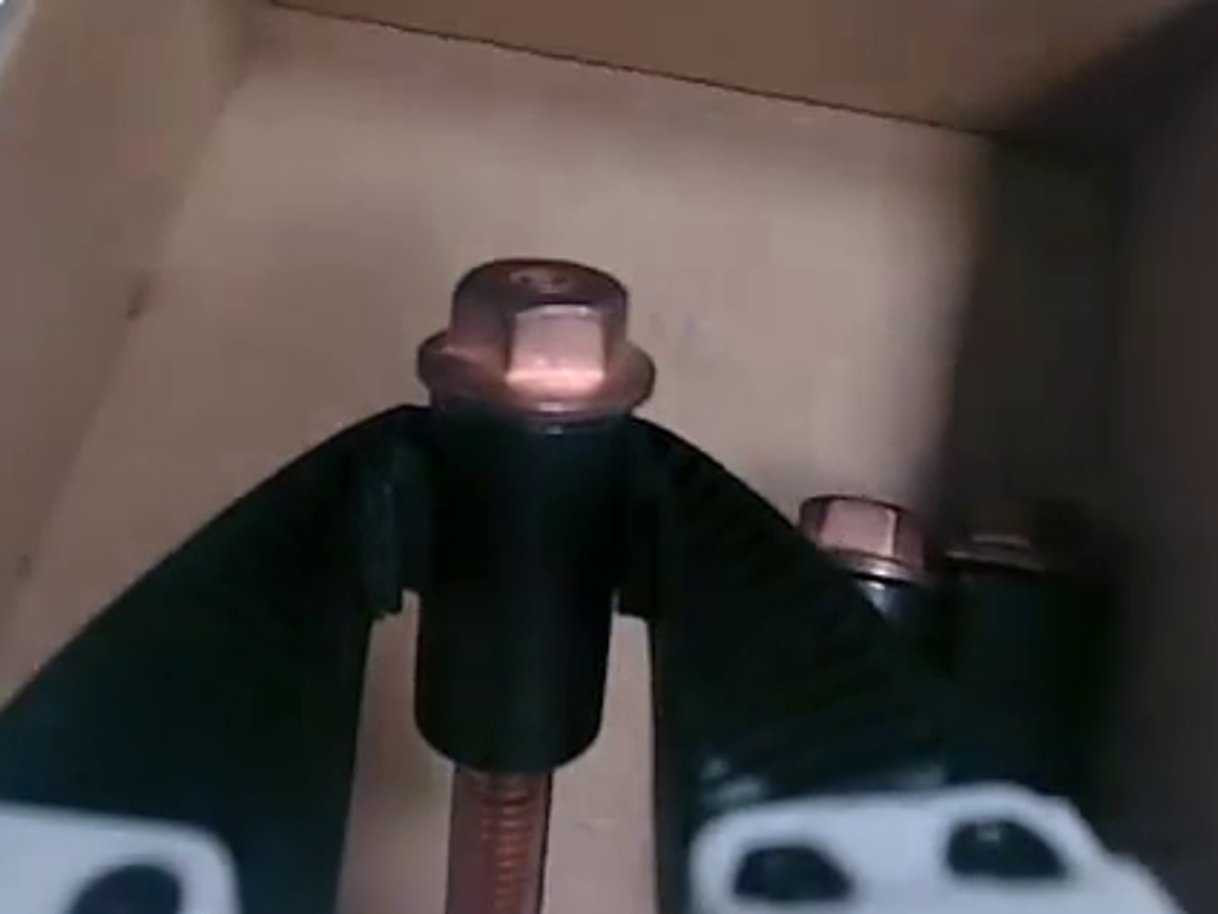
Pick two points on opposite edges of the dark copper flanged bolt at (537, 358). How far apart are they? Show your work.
True span: about 1.5 cm
Endpoints: (537, 260), (537, 415)
Span in pixels = 415 - 260 = 155 px
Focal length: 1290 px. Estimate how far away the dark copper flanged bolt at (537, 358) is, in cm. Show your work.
Depth = focal length * true span / span in pixels = 1290 * 1.5 / 155 = 12.5 cm
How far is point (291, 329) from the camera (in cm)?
19.7
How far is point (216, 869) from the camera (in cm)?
7.3
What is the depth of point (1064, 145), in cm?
19.5
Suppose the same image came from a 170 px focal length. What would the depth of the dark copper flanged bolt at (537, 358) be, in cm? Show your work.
Depth = focal length * true span / span in pixels = 170 * 1.5 / 155 = 1.6 cm
